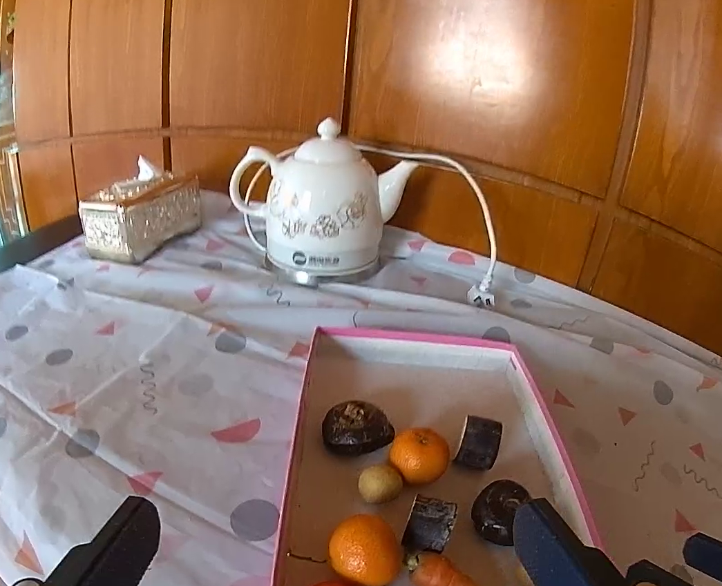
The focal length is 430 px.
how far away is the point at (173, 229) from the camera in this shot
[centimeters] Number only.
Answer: 60.2
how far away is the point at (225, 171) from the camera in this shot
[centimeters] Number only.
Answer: 71.8
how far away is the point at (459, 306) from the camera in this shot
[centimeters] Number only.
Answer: 43.7
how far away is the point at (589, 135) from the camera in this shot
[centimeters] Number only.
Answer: 46.7
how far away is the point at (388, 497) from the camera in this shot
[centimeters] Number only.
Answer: 23.4
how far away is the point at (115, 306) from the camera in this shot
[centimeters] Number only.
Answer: 43.5
